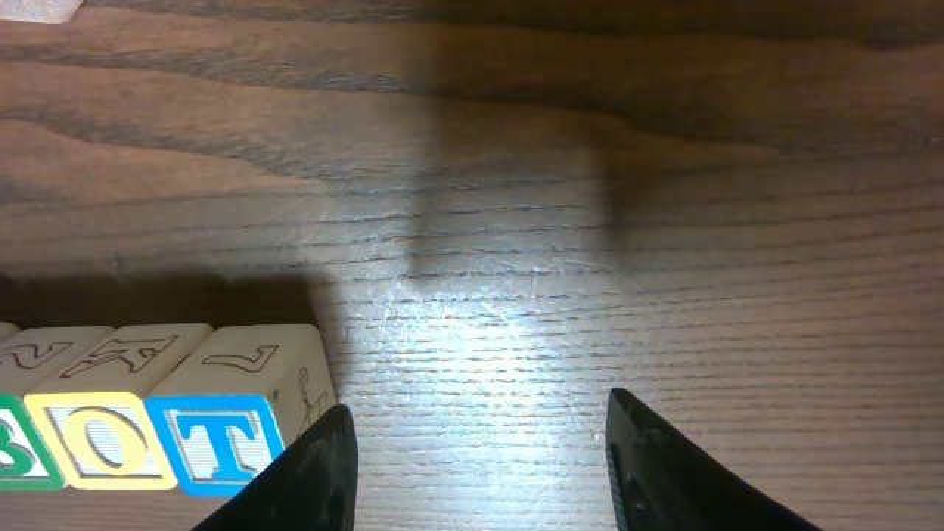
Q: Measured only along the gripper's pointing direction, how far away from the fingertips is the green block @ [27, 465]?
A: Roughly 0.5 inches ahead of the tips.
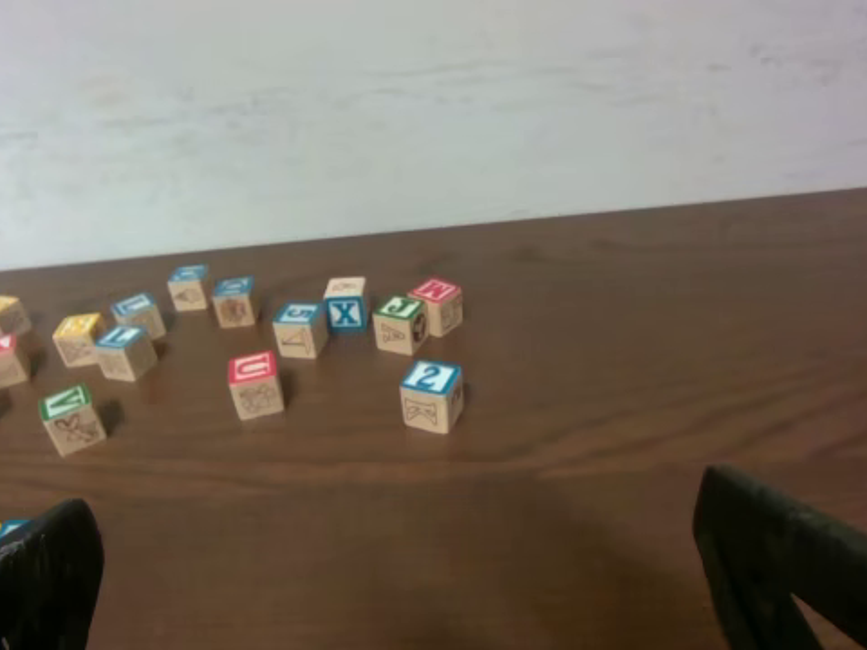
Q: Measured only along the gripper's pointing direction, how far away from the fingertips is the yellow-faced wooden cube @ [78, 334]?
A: Roughly 13.1 inches ahead of the tips.
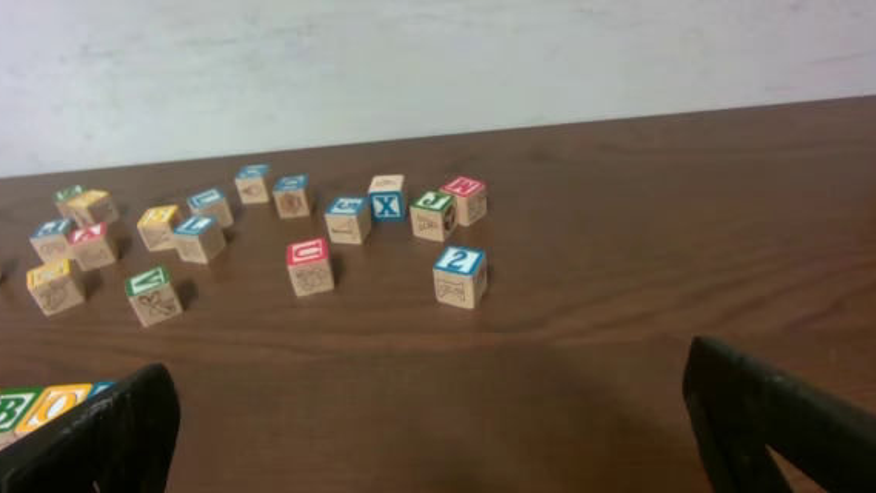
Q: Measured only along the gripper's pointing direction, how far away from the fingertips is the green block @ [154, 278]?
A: Roughly 9.8 inches ahead of the tips.
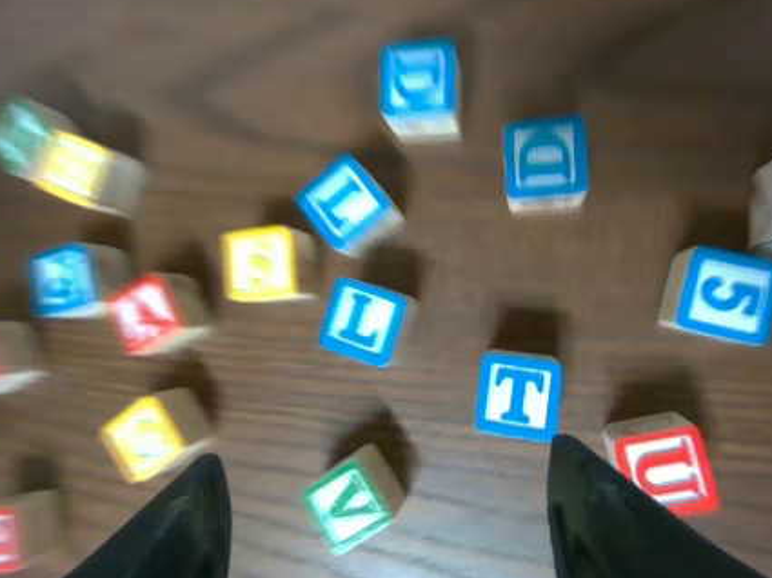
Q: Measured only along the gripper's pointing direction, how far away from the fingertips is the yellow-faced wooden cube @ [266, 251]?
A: Roughly 6.5 inches ahead of the tips.
